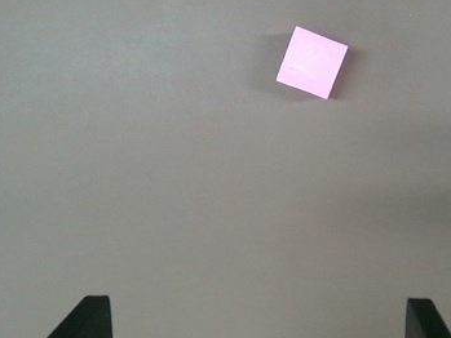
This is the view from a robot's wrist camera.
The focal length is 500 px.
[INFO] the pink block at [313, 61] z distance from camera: 54 cm
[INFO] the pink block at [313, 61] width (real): 6 cm
